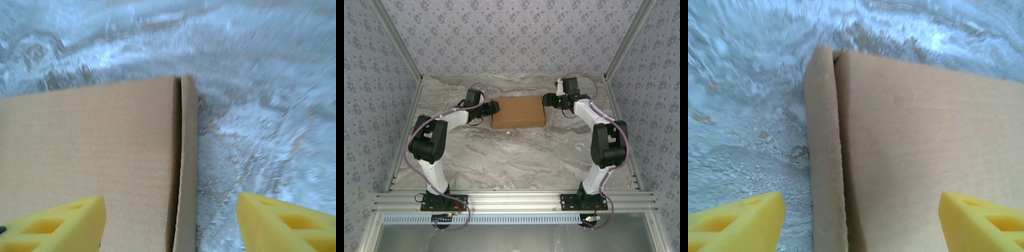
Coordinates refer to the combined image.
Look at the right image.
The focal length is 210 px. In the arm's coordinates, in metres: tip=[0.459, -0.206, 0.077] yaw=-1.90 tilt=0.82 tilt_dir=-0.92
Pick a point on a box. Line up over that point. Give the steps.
Box: at (924, 147)
Going straight down, the gripper lands at: (856, 202)
Error right in the picture ~ 0.046 m
Error up in the picture ~ 0.028 m
Picture right, in the arm's axes = (cos(yaw), sin(yaw)) = (cos(-1.90), sin(-1.90)) = (-0.323, -0.946)
Picture up, in the arm's axes = (-sin(yaw), cos(yaw)) = (0.946, -0.323)
Move = error right * picture right + error up * picture up = 0.046 * (-0.323, -0.946) + 0.028 * (0.946, -0.323) = (0.012, -0.053) m
Goal = tip + move = (0.459, -0.206) + (0.012, -0.053) = (0.471, -0.259) m
Length of the move = sqrt(0.012**2 + (-0.053)**2) = 0.054 m
Lined up already (within 0.02 m)? 0.054 >= 0.02, so no
